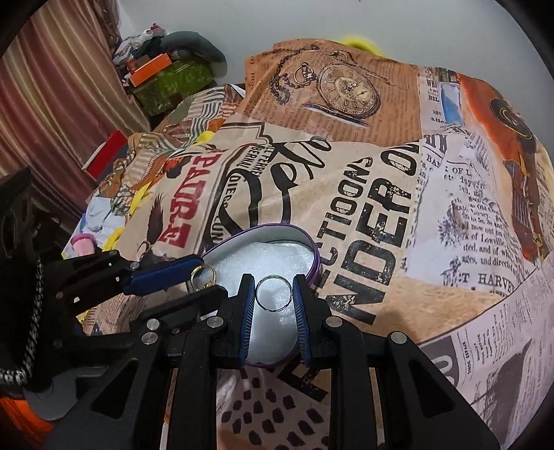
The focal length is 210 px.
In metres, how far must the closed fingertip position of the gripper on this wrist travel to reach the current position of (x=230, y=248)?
0.05

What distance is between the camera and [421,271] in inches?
5.25

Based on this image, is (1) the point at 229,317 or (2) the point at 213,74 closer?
(1) the point at 229,317

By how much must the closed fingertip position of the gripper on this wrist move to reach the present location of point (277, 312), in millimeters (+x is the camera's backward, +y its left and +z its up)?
(-9, -4, -21)

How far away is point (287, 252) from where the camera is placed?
0.16m

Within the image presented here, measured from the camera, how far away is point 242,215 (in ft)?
0.65

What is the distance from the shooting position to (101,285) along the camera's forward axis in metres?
0.10

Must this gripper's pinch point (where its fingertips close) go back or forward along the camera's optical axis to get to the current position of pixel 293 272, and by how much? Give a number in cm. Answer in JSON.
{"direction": "forward", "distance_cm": 2.2}

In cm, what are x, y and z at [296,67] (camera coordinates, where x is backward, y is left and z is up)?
(-33.3, -5.2, 32.0)

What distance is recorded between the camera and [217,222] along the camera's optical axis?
204mm

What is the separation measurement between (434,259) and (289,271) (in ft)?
0.39

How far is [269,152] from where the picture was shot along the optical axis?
0.833 ft

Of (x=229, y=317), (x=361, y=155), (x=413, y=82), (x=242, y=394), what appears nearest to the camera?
(x=229, y=317)

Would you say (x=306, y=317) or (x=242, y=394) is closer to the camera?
(x=306, y=317)

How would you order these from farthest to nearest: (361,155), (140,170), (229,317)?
(140,170), (361,155), (229,317)

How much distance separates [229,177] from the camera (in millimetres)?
220

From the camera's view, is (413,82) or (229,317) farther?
(413,82)

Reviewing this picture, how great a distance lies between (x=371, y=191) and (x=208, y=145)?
0.29 meters

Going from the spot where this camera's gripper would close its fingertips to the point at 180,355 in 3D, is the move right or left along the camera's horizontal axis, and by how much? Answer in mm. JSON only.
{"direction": "left", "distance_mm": 33}

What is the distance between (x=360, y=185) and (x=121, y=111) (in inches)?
69.31

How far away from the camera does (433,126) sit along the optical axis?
288 millimetres

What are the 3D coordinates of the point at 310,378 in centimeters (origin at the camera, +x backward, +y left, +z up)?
(-11.4, -2.6, -9.8)

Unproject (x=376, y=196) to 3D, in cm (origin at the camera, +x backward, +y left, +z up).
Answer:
(-17.2, -9.4, 2.9)

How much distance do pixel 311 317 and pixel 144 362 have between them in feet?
0.22

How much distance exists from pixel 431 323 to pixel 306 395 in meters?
0.09

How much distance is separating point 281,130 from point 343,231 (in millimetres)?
253

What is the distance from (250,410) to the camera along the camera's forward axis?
4.14 inches
